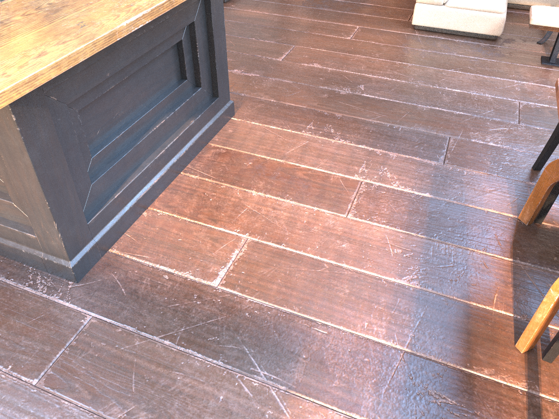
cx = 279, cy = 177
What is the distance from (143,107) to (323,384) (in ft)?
5.22

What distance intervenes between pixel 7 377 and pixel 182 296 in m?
0.69

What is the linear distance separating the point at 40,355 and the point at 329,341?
1.11 metres

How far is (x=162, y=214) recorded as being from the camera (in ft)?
8.07

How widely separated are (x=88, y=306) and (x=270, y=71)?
233 centimetres

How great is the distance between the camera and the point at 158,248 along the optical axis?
2274 mm

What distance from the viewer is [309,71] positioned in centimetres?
376

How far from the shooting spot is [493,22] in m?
4.13

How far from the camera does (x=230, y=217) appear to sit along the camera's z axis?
8.00ft

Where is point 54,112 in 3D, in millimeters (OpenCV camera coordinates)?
(-854, -246, 1831)

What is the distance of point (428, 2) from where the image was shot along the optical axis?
167 inches

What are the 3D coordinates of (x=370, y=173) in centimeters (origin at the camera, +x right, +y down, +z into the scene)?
(51, -2, 273)

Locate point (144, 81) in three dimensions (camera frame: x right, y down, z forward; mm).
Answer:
(-683, -485, 2453)

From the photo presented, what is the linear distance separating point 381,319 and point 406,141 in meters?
1.35

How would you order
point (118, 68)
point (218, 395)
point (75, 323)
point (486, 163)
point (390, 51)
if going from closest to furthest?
point (218, 395)
point (75, 323)
point (118, 68)
point (486, 163)
point (390, 51)

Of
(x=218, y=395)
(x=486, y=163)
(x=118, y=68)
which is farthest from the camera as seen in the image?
(x=486, y=163)

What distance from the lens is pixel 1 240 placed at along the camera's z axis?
2.16 m

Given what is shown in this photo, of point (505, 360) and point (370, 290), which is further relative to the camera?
point (370, 290)

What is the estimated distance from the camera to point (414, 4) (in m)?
5.01

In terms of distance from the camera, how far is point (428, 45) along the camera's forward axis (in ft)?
13.7

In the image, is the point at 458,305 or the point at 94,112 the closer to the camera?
the point at 458,305

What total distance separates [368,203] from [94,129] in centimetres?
139

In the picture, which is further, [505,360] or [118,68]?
[118,68]
